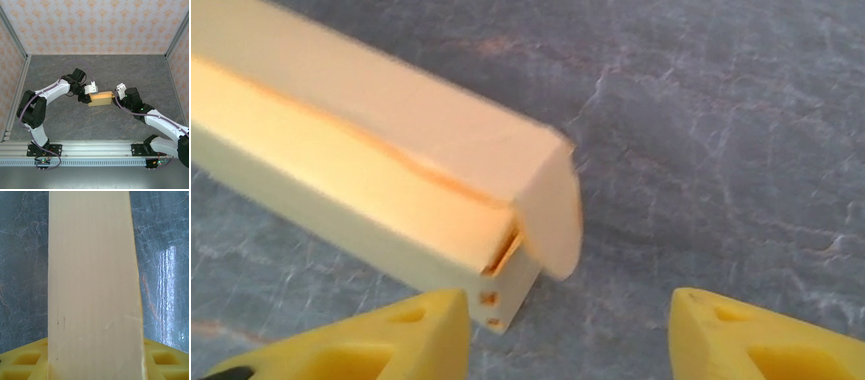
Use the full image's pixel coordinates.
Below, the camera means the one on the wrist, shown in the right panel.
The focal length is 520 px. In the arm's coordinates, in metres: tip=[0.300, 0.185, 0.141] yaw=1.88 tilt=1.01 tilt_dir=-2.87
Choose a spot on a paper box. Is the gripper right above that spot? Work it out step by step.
Paper box: pixel (340, 149)
Where the gripper would land: (552, 377)
Offset right in the image: about -0.057 m
Offset up in the image: about 0.042 m
Image right, in the arm's axes = (cos(yaw), sin(yaw)) = (cos(1.88), sin(1.88)) = (-0.304, 0.953)
Image up, in the arm's axes = (-sin(yaw), cos(yaw)) = (-0.953, -0.304)
Move = offset right * image right + offset up * image up = -0.057 * (-0.304, 0.953) + 0.042 * (-0.953, -0.304) = (-0.023, -0.067) m
New position = tip + move = (0.300, 0.185) + (-0.023, -0.067) = (0.277, 0.118) m
Length of the move = sqrt((-0.023)^2 + (-0.067)^2) = 0.071 m
Lined up (within 0.02 m)? 0.071 >= 0.02, so no
